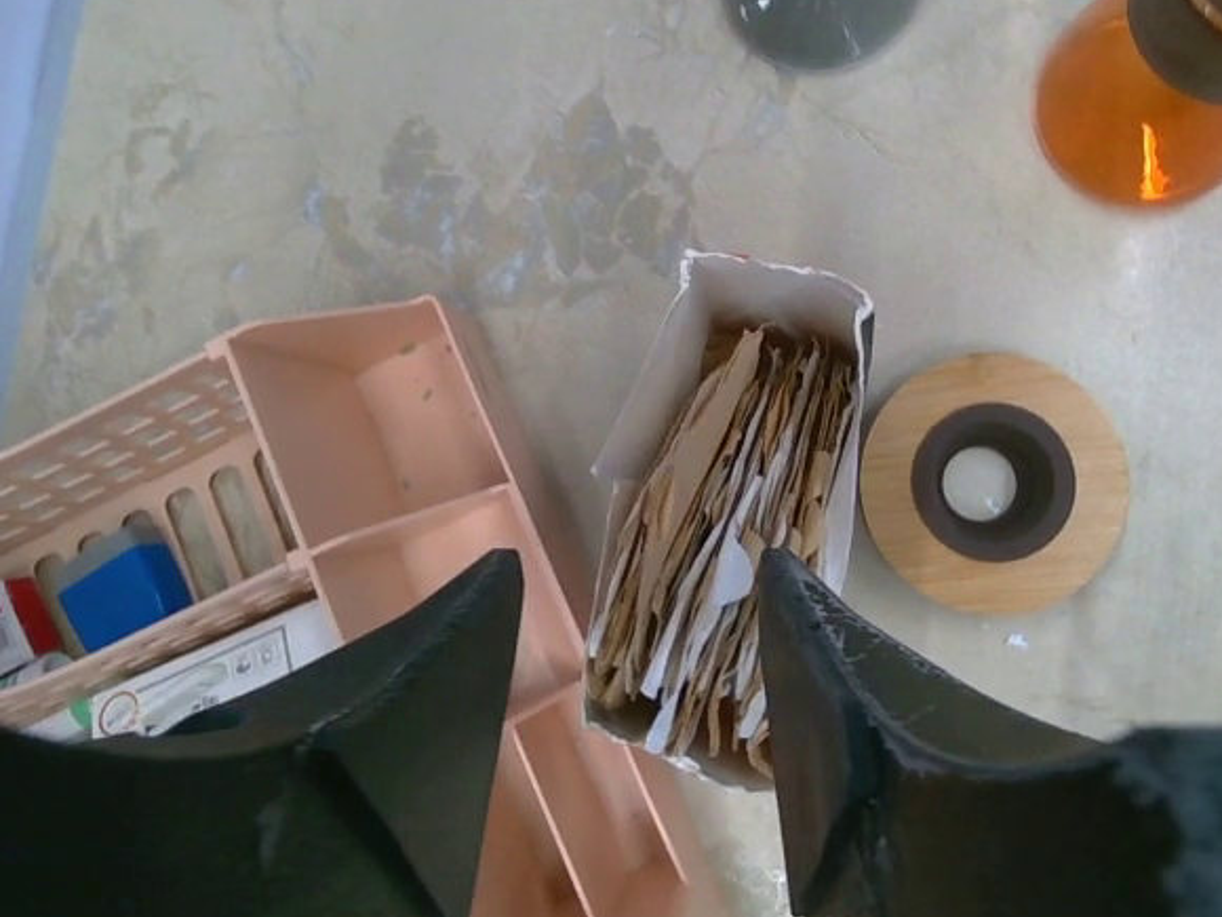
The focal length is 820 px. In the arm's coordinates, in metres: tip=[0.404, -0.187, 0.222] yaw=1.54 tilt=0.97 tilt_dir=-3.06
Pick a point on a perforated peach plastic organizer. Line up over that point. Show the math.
Perforated peach plastic organizer: at (340, 458)
Where the gripper would land: (694, 560)
Offset right in the picture ≈ -0.153 m
Offset up in the picture ≈ 0.036 m
Picture right, in the arm's axes = (cos(yaw), sin(yaw)) = (cos(1.54), sin(1.54)) = (0.031, 1.000)
Picture up, in the arm's axes = (-sin(yaw), cos(yaw)) = (-1.000, 0.031)
Move = offset right * picture right + offset up * picture up = -0.153 * (0.031, 1.000) + 0.036 * (-1.000, 0.031) = (-0.041, -0.152) m
New position = tip + move = (0.404, -0.187) + (-0.041, -0.152) = (0.363, -0.339) m
Length of the move = sqrt((-0.041)^2 + (-0.152)^2) = 0.157 m
Lined up before moving (within 0.02 m)? 0.157 >= 0.02, so no
